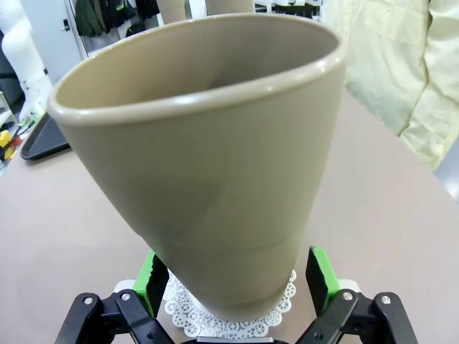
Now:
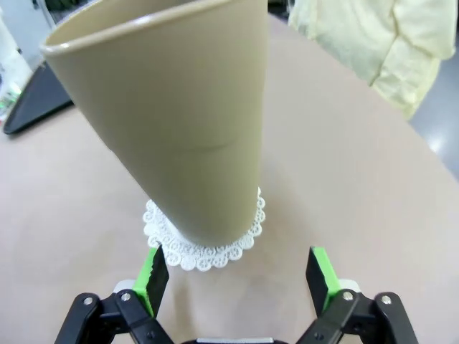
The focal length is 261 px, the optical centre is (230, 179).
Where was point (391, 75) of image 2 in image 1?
[420, 126]
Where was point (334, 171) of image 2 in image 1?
[369, 241]
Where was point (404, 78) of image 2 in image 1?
[433, 129]
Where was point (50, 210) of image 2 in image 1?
[61, 253]
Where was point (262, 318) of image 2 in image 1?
out of view
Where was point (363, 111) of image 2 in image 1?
[399, 172]
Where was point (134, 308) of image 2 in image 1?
on the gripper
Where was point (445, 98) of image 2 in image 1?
out of view
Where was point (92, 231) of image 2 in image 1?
[105, 285]
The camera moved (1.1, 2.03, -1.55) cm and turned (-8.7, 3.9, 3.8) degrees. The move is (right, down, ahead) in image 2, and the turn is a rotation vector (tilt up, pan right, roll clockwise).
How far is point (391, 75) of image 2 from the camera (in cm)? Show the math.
Match in image 1: (420, 126)
Lens distortion: too large to triangulate
Depth by eye ≈ 43.8 cm
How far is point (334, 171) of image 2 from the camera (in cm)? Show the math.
Match in image 1: (369, 241)
Lens distortion: too large to triangulate
Depth by eye ≈ 20.8 cm
